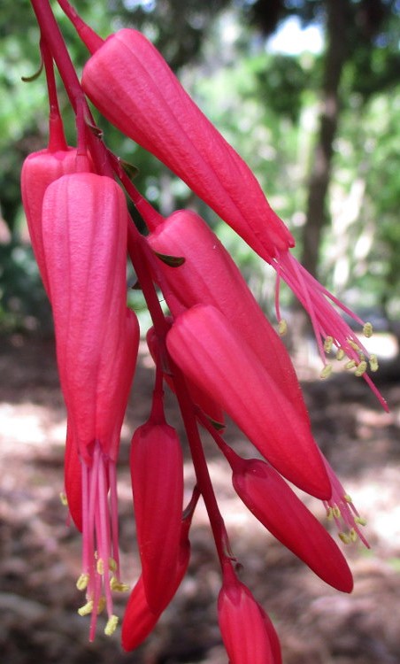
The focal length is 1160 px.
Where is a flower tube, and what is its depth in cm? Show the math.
Position in the image: (92, 357)
Endpoints: (85, 173), (110, 633)
Size in pixels = sqrt((110 - 85)^2 + (633 - 173)^2) = 461 px
Physical size ≈ 5.1 cm
Depth = focal length * physical size / size in pixels = 1160 * 5.1 / 461 = 12.8 cm
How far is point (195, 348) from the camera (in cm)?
12.8
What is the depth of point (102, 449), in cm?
12.7
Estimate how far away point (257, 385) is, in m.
0.128
